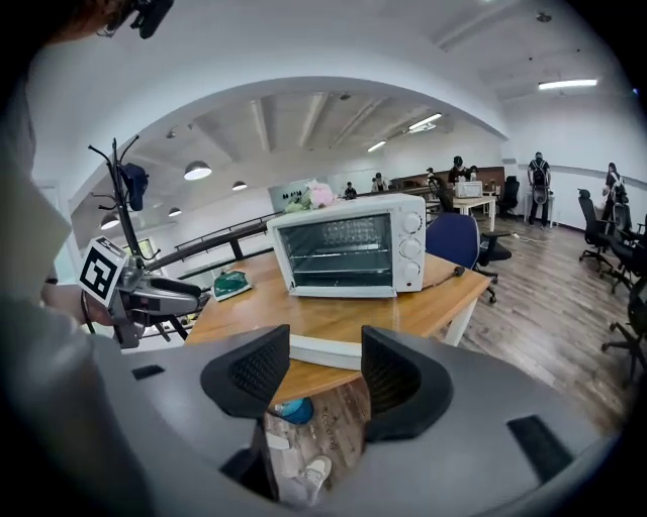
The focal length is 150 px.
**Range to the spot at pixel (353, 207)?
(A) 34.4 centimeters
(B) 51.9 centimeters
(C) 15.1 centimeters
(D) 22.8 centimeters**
(A) 34.4 centimeters

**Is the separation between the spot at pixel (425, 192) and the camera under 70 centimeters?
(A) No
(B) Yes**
(A) No

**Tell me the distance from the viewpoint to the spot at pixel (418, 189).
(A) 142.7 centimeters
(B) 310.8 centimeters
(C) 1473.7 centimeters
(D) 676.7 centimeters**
(A) 142.7 centimeters

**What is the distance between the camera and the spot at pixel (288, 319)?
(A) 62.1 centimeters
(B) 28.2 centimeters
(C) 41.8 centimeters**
(C) 41.8 centimeters

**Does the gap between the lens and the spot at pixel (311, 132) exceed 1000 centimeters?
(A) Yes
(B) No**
(B) No

